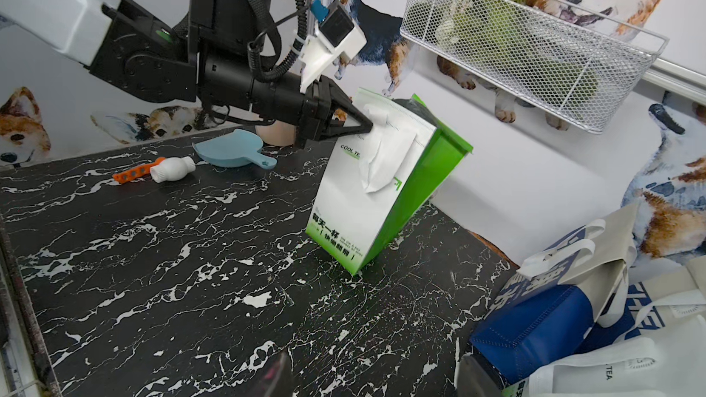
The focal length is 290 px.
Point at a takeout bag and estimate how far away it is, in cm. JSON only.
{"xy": [565, 291], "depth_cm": 36.0}
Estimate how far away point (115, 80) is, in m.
0.26
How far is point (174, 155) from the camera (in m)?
0.63
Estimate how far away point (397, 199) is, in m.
0.41
